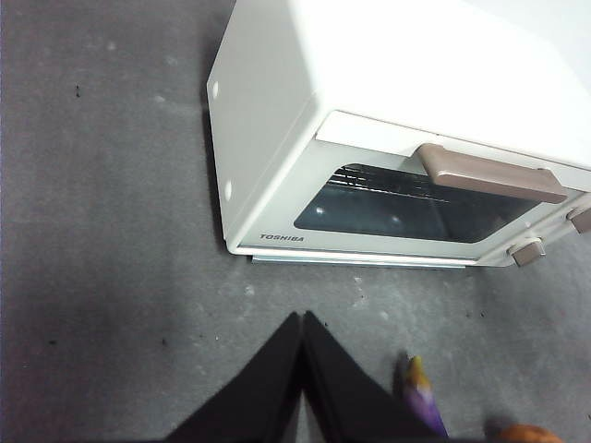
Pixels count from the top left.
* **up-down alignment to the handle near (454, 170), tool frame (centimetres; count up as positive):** 0.8
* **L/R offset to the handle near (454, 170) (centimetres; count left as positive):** -9.6
